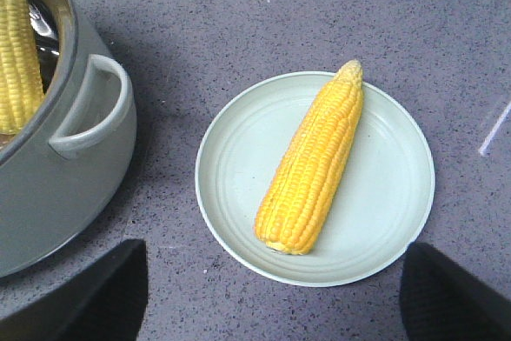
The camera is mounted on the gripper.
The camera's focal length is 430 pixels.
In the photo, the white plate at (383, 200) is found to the right of the gripper.
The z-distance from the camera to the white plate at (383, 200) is 36.3 centimeters.
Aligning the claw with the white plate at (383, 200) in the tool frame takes 9.1 centimeters right and 8.8 centimeters down.
